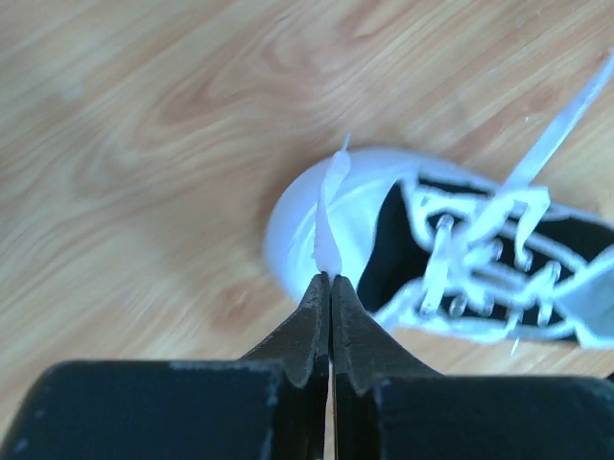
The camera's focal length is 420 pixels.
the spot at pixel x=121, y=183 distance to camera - 8.5 in
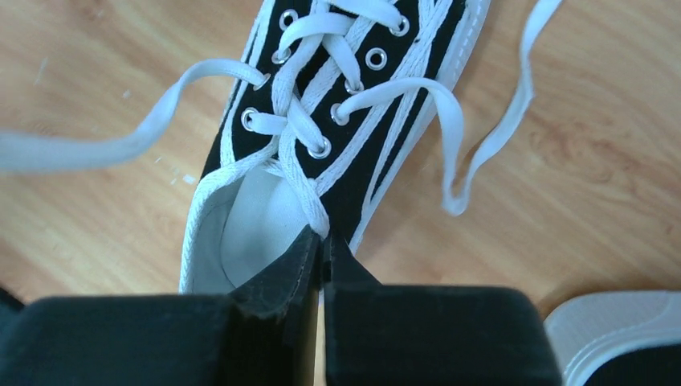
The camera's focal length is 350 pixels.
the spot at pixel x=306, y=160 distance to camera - 5.1 in
